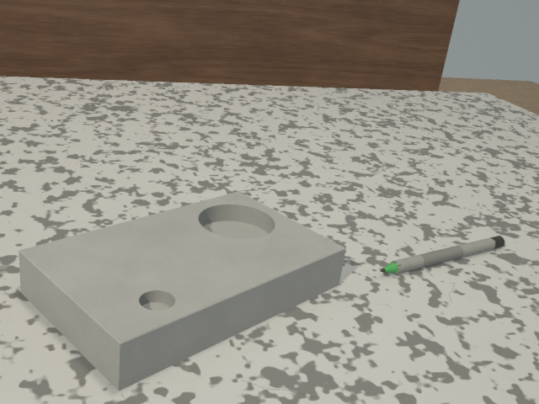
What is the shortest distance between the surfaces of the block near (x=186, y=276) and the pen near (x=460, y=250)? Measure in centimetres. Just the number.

2.6

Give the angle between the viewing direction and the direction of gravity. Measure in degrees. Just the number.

66

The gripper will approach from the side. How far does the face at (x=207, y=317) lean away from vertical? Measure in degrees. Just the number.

0

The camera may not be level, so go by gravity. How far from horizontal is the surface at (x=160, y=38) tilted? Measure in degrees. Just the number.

90

